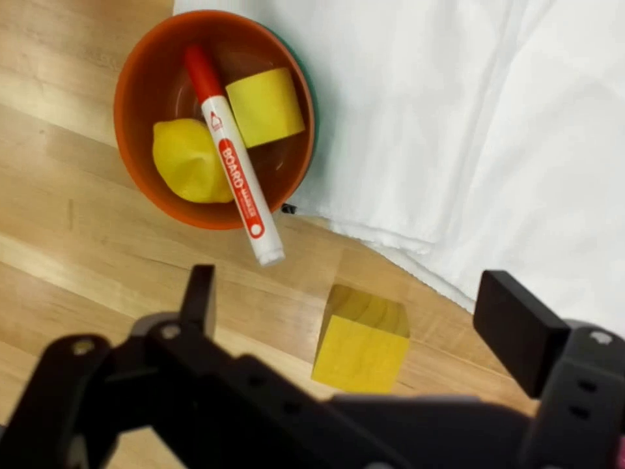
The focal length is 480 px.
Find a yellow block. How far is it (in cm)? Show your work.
Location: (361, 355)
Endpoints: (320, 332), (405, 353)
Apparent span = √((405 − 320)² + (353 − 332)²) = 88 px
True span ≈ 5.4 cm
Depth = focal length × true span ÷ apparent span = 480 × 5.4 ÷ 88 = 29.5 cm
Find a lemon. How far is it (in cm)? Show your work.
Location: (186, 160)
Endpoints: (171, 120), (202, 203)
Apparent span = √((202 − 171)² + (203 − 120)²) = 89 px
True span ≈ 5.2 cm
Depth = focal length × true span ÷ apparent span = 480 × 5.2 ÷ 89 = 28.0 cm
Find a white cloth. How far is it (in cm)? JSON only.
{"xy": [410, 97], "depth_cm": 29.5}
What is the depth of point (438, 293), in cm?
33.2
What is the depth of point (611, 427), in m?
0.08
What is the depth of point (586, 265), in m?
0.30
